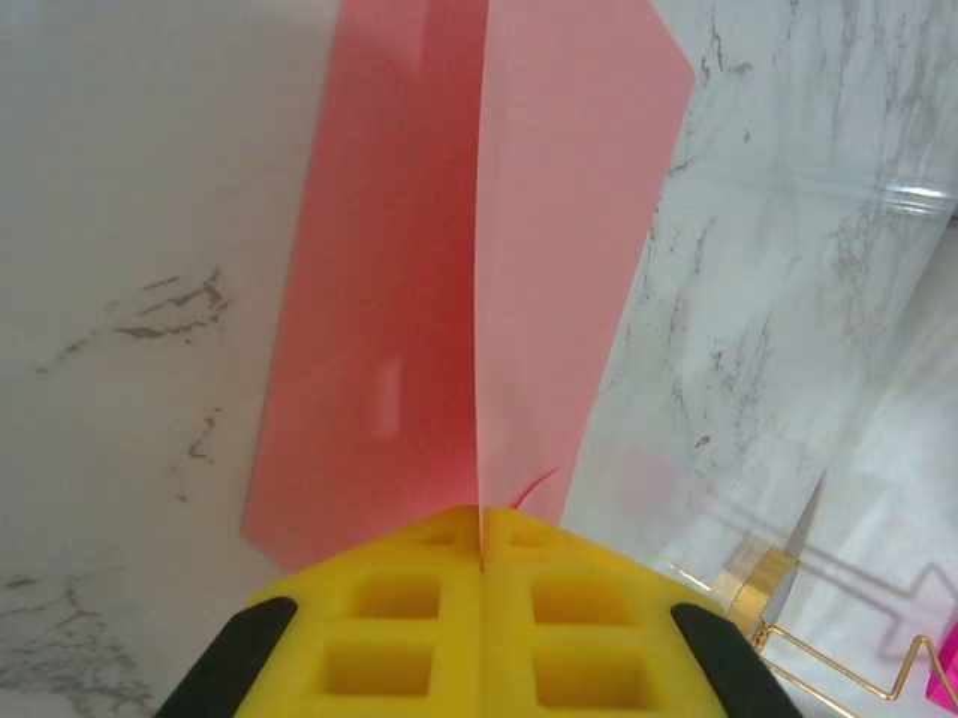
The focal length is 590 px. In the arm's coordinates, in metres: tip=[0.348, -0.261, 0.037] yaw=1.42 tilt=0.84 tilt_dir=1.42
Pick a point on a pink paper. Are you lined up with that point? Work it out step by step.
Pink paper: pixel (416, 403)
Going straight down, the gripper lands at: (396, 478)
Gap right in the picture ≈ 0.006 m
Gap up in the picture ≈ 0.013 m
Picture right, in the arm's axes = (cos(yaw), sin(yaw)) = (cos(1.42), sin(1.42)) = (0.150, 0.989)
Picture up, in the arm's axes = (-sin(yaw), cos(yaw)) = (-0.989, 0.150)
Move = gap right × picture right + gap up × picture up = 0.006 × (0.150, 0.989) + 0.013 × (-0.989, 0.150) = (-0.012, 0.008) m
Target = tip + move = (0.348, -0.261) + (-0.012, 0.008) = (0.336, -0.253) m
Length of the move = √((-0.012)² + 0.008²) = 0.014 m
Lined up (within 0.02 m)? 0.014 < 0.02, so yes
